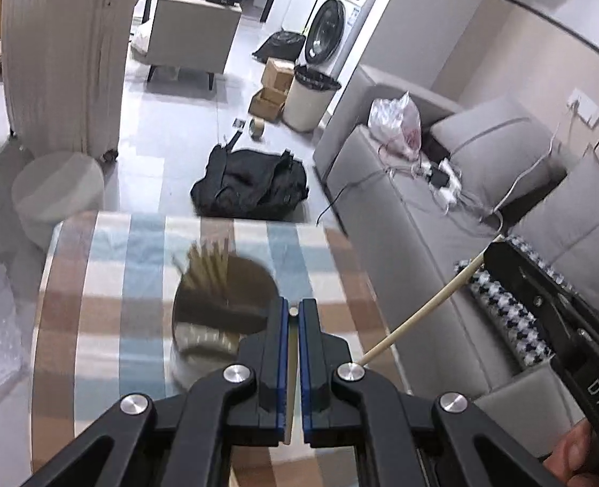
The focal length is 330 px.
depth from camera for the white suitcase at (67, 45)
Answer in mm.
557 mm
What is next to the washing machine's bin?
Cardboard boxes are next to the bin.
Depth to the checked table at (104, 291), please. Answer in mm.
424 mm
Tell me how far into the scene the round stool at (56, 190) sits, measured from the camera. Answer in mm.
667 mm
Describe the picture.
A gripper holds a thin wooden stick over a table with a checked cloth and a container, in a room with a grey sofa, bags and a washing machine in the background.
